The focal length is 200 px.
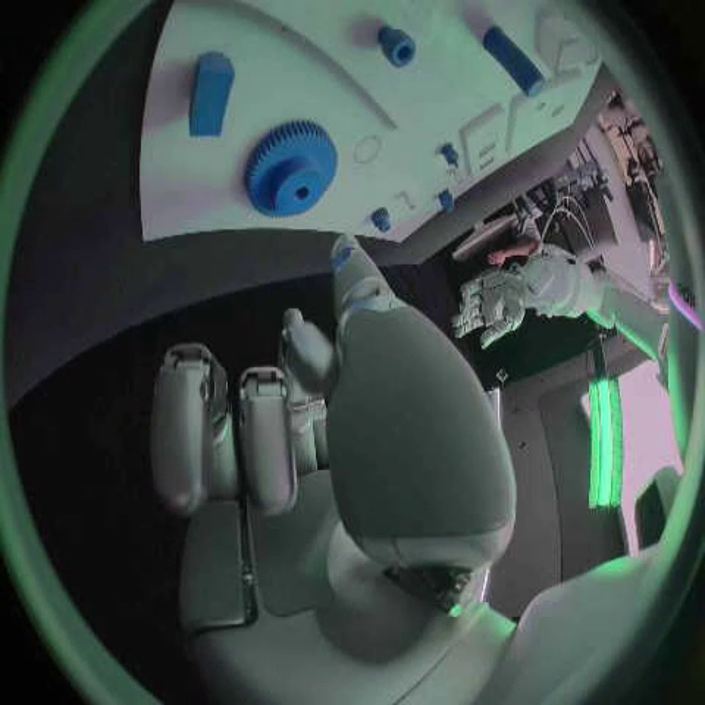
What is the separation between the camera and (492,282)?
0.28 meters

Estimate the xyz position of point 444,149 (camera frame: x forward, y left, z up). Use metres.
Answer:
(0.152, -0.102, 0.172)

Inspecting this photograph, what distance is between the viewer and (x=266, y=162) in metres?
0.09

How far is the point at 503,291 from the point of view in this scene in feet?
0.90

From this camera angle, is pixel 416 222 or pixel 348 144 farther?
pixel 416 222

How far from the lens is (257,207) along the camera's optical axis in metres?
0.11

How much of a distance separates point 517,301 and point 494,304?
5.0cm

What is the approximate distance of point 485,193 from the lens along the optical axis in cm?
31.4

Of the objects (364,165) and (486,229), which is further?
(486,229)

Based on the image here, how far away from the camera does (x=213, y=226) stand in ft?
0.40

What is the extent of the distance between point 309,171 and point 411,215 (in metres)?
0.25

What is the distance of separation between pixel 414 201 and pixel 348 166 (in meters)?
0.16

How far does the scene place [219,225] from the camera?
125mm

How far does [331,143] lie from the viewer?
98mm

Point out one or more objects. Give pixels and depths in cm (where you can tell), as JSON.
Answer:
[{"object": "block", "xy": [212, 91]}, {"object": "gear", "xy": [293, 165], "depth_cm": 9.4}]

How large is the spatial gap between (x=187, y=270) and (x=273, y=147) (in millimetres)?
133

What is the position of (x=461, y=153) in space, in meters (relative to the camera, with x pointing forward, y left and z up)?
(0.166, -0.136, 0.189)

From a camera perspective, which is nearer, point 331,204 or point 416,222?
point 331,204
